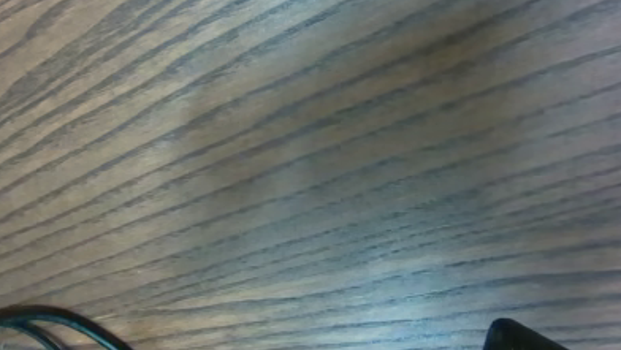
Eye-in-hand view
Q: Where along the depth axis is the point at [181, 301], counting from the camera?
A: The camera is 19.6 centimetres from the point at [181, 301].
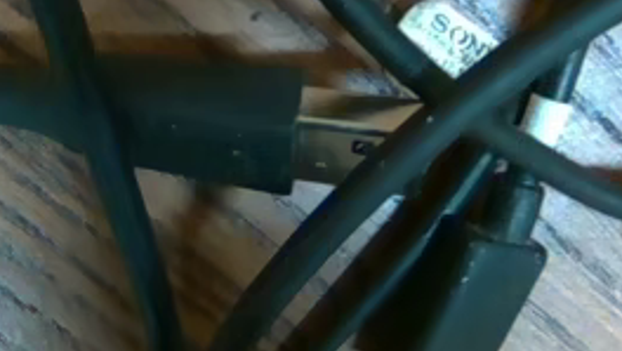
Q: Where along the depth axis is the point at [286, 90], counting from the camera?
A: The camera is 8.1 centimetres from the point at [286, 90].
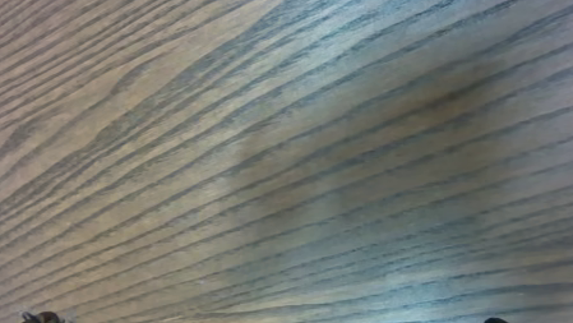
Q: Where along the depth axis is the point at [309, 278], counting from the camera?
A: The camera is 18.3 centimetres from the point at [309, 278].
